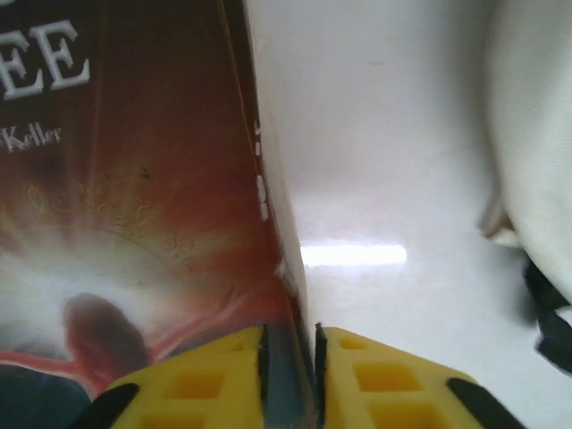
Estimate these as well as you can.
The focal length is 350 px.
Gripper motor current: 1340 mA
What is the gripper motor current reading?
1340 mA

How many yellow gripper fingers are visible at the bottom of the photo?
Two

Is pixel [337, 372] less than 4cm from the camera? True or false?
false

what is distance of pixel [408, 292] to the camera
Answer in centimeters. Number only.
16.1

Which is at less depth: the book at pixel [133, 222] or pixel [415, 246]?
book at pixel [133, 222]

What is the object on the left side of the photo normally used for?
It is normally used for reading.

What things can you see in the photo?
There is a book with a dark reddish cover, a white surface, a pale object with something black beside it, and the yellow and black gripper.

